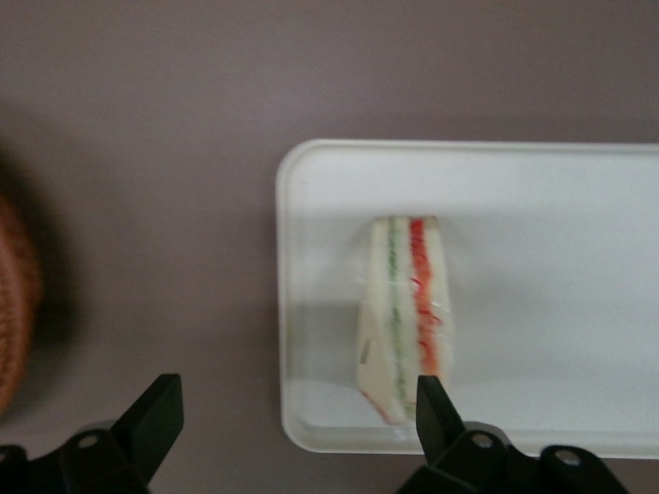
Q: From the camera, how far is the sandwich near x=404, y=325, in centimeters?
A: About 25.6 centimeters.
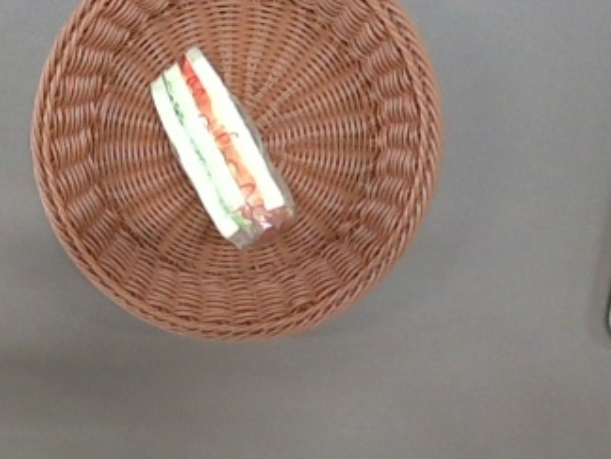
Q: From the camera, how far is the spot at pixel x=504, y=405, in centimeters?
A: About 66.0 centimeters.
